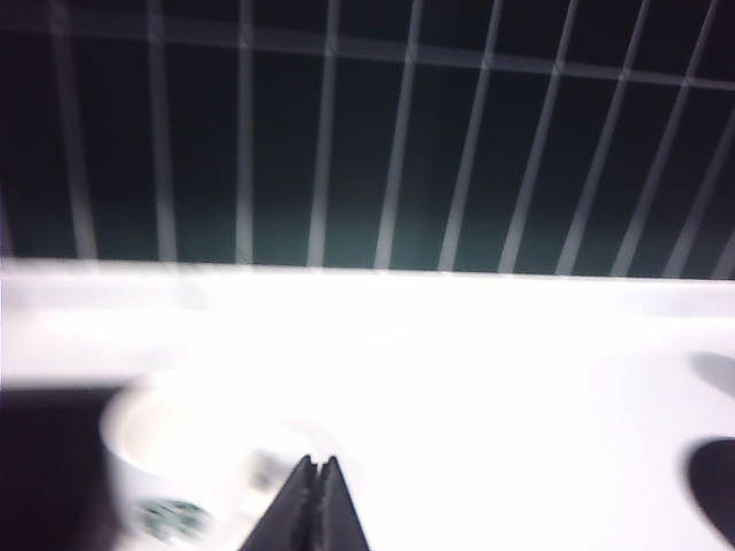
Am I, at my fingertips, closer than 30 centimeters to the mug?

yes

